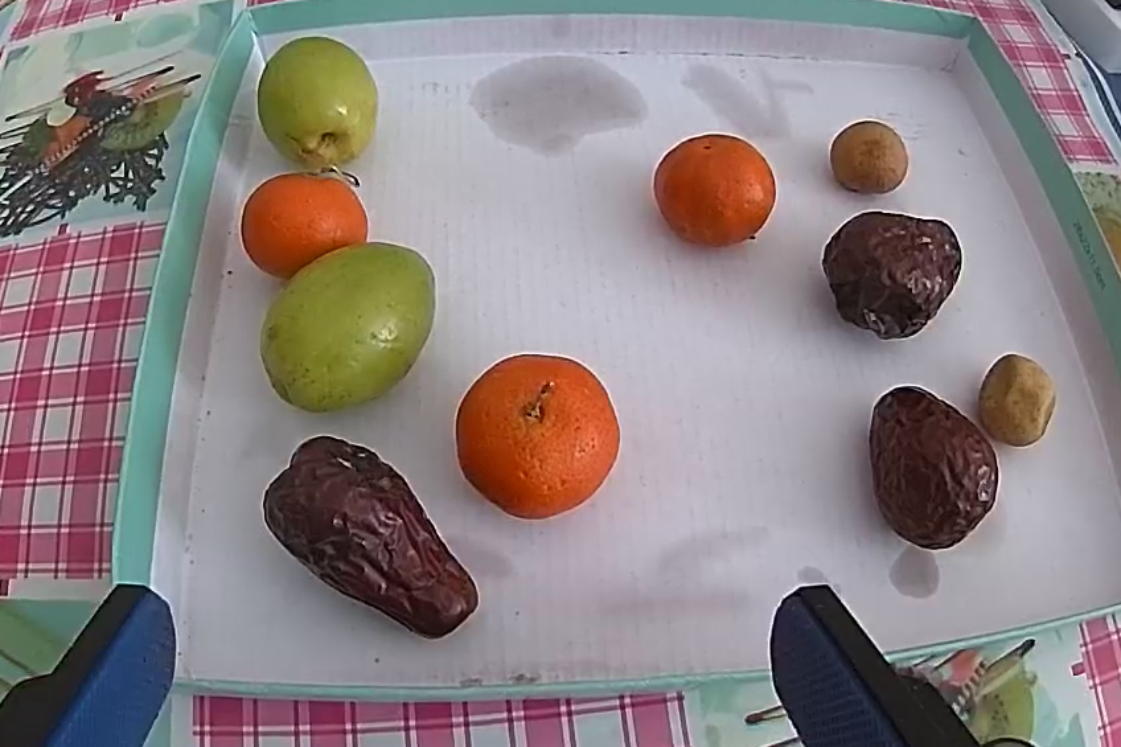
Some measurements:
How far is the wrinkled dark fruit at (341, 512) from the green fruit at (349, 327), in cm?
4.6
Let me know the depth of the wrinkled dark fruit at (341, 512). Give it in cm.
17.4
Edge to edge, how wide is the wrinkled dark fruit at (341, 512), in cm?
2.8
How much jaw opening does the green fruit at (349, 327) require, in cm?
4.6
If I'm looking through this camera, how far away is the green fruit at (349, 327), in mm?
194
